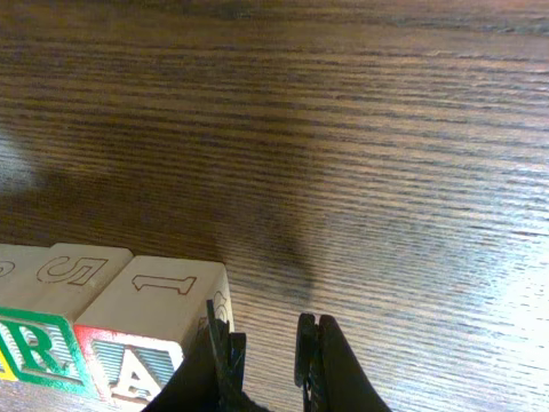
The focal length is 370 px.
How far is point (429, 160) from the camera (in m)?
0.080
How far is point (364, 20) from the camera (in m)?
0.072
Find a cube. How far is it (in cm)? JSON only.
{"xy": [137, 326], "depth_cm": 8.7}
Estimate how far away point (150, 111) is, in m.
0.093
